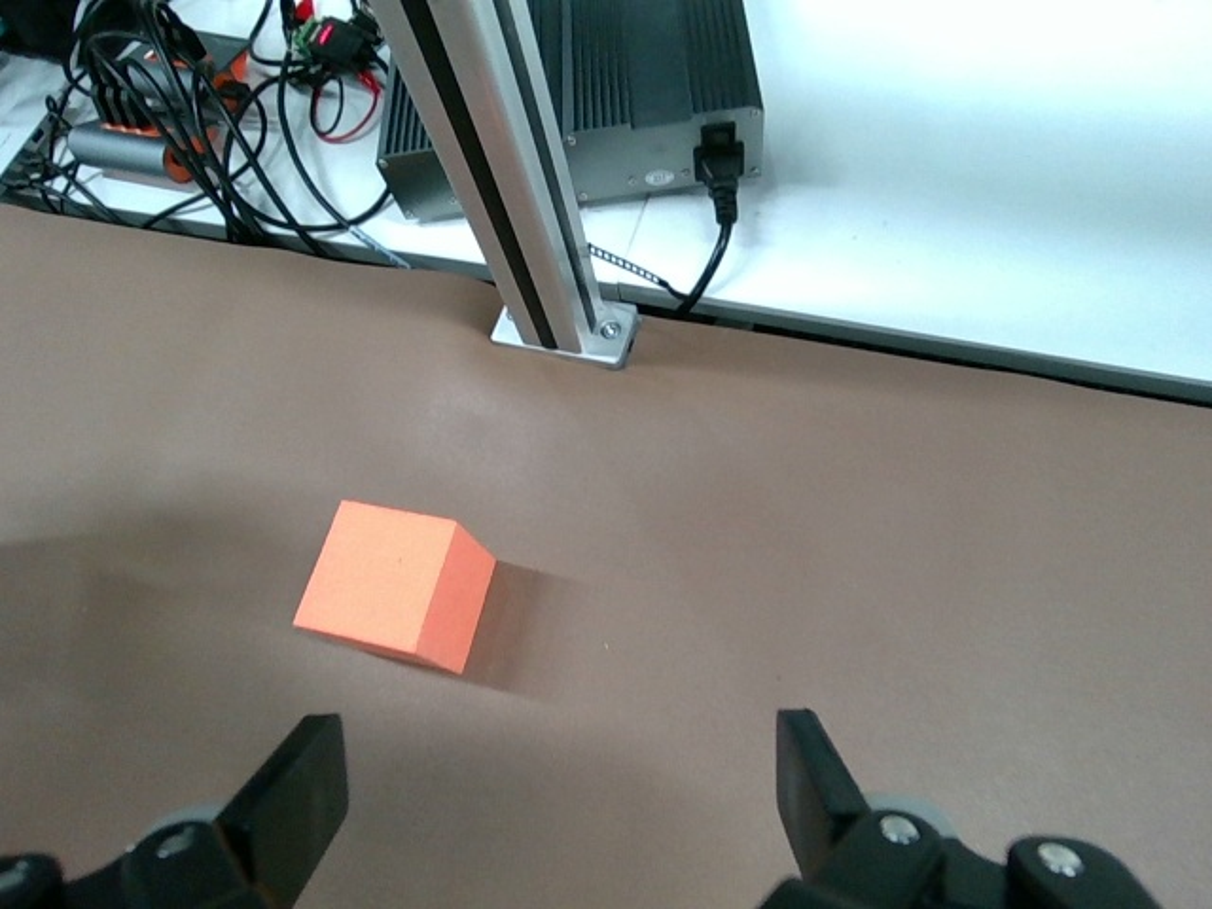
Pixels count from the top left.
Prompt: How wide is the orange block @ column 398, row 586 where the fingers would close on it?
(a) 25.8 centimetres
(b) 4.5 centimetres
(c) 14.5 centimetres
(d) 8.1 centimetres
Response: (d) 8.1 centimetres

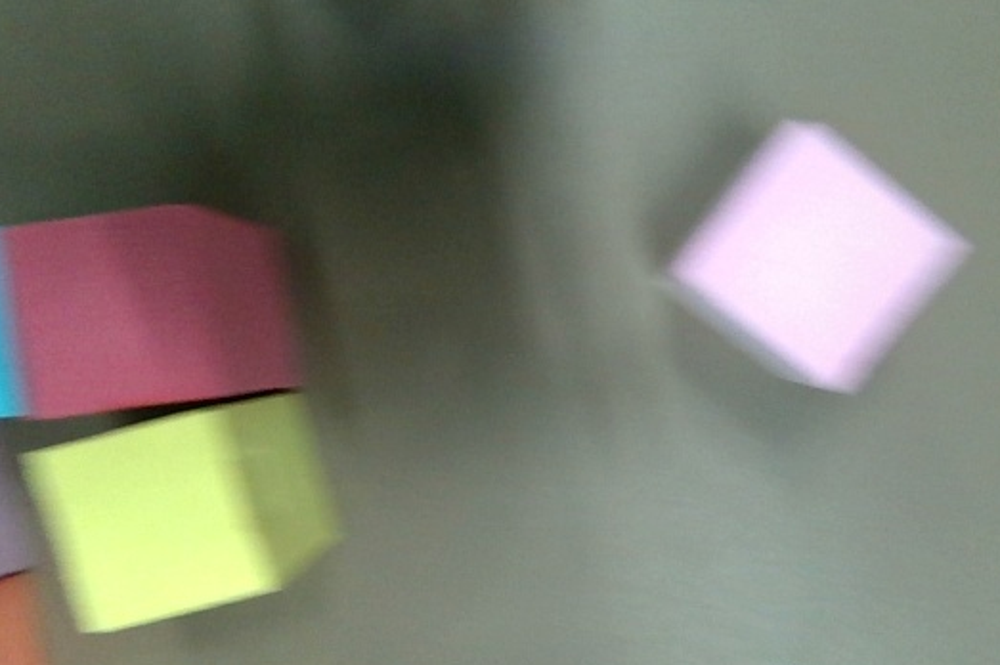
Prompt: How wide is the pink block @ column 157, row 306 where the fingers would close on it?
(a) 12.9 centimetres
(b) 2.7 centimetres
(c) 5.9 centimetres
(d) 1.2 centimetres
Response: (c) 5.9 centimetres

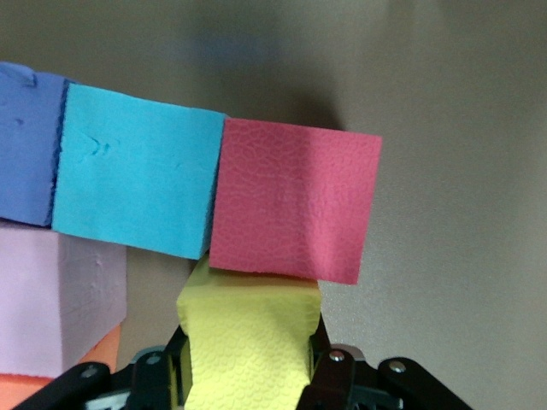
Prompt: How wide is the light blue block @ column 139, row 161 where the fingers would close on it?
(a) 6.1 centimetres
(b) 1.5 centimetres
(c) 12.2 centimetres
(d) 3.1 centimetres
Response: (a) 6.1 centimetres

